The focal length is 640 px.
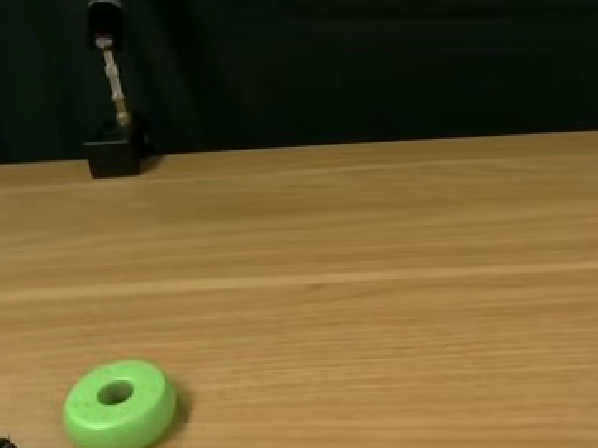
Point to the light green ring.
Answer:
[121,409]

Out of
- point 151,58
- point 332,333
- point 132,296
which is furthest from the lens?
point 151,58

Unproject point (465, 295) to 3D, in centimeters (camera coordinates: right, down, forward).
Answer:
(10.3, 4.4, 39.2)

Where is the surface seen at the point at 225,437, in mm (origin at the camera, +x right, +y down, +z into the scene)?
(-35, 104, 310)

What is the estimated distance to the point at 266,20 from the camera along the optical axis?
27.29 inches

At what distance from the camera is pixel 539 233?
446 mm

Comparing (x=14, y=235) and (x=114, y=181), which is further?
(x=114, y=181)

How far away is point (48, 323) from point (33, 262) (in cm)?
8.8

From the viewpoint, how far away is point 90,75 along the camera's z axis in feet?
2.372

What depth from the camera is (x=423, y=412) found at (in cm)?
31.0

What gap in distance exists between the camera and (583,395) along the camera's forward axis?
309mm

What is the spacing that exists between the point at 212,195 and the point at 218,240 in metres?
0.079

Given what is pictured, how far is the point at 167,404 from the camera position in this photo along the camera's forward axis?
31.3cm

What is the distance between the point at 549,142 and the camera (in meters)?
0.586

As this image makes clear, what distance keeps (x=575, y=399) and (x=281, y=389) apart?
14.8 centimetres

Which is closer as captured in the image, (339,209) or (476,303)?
(476,303)

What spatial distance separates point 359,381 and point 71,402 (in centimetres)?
14.3

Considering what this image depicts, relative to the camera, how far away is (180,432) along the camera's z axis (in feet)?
1.035
